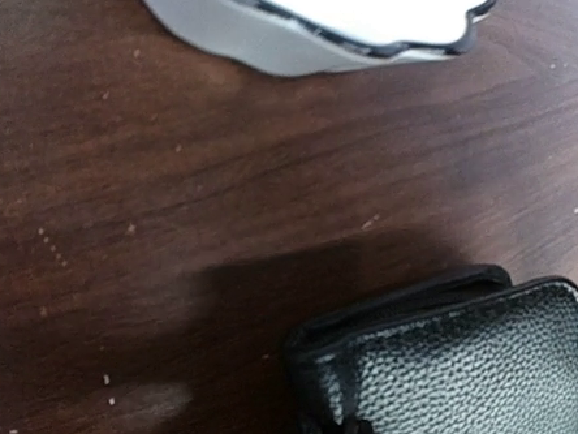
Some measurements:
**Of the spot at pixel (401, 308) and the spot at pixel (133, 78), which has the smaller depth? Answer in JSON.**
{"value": "spot at pixel (133, 78)"}

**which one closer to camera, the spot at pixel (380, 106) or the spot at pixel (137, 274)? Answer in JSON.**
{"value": "spot at pixel (137, 274)"}

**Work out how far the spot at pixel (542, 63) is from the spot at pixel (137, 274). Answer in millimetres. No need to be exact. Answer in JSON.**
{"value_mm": 241}

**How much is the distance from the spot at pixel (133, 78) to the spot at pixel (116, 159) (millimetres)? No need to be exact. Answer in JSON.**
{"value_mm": 23}

